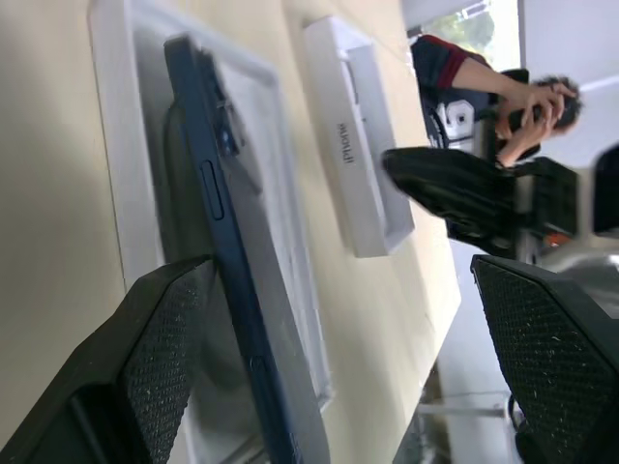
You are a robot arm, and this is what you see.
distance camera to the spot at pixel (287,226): 0.21 m
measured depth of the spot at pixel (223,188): 0.10 m
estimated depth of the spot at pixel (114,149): 0.13 m
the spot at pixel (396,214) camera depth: 0.37 m
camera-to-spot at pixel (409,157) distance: 0.18 m
